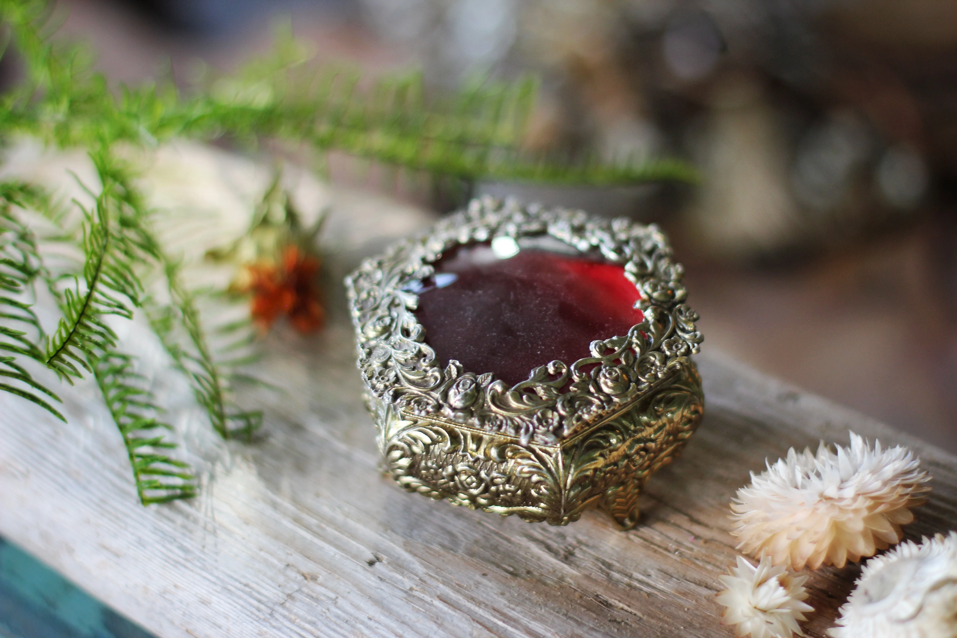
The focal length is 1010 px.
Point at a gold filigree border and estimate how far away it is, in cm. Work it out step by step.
Location: (546, 384)
Opposite edges: (357, 336), (696, 318)
Size in the image = sqrt((696 - 357)^2 + (336 - 318)^2) = 339 px
Real size ≈ 8.3 cm
Distance = focal length * real size / size in the image = 1010 * 8.3 / 339 = 24.7 cm
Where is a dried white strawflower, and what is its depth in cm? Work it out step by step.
Location: (829, 505)
Opposite edges: (731, 532), (928, 478)
Size in the image = sqrt((928 - 731)^2 + (532 - 478)^2) = 204 px
Real size ≈ 4.7 cm
Distance = focal length * real size / size in the image = 1010 * 4.7 / 204 = 23.3 cm
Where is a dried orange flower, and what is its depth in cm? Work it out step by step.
Location: (277, 265)
Opposite edges: (270, 186), (293, 326)
Size in the image = sqrt((293 - 270)^2 + (326 - 186)^2) = 142 px
Real size ≈ 4.5 cm
Distance = focal length * real size / size in the image = 1010 * 4.5 / 142 = 32.0 cm
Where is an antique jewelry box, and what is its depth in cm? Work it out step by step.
Location: (529, 359)
Opposite edges: (354, 321), (701, 396)
Size in the image = sqrt((701 - 354)^2 + (396 - 321)^2) = 355 px
Real size ≈ 8.7 cm
Distance = focal length * real size / size in the image = 1010 * 8.7 / 355 = 24.8 cm
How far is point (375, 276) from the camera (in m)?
0.275
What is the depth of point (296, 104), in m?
0.352
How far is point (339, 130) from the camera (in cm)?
35.8
